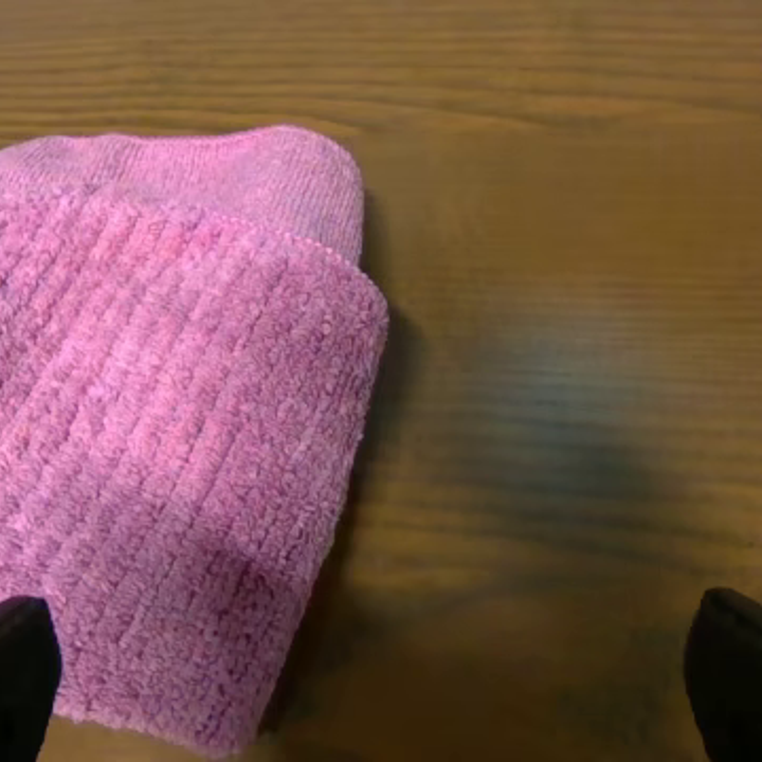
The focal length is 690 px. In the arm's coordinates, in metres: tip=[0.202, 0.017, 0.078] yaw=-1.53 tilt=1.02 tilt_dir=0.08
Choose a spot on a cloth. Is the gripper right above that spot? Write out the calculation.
Cloth: at (39, 466)
Where the gripper would land: (381, 709)
Error right in the image ≈ -0.075 m
Error up in the image ≈ 0.045 m
Image right, in the arm's axes = (cos(yaw), sin(yaw)) = (cos(-1.53), sin(-1.53)) = (0.041, -0.999)
Image up, in the arm's axes = (-sin(yaw), cos(yaw)) = (0.999, 0.041)
Move = error right * image right + error up * image up = -0.075 * (0.041, -0.999) + 0.045 * (0.999, 0.041) = (0.042, 0.077) m
Goal = tip + move = (0.202, 0.017) + (0.042, 0.077) = (0.244, 0.094) m
Length of the move = sqrt(0.042^2 + 0.077^2) = 0.088 m
Lined up (within 0.02 m)? 0.088 >= 0.02, so no
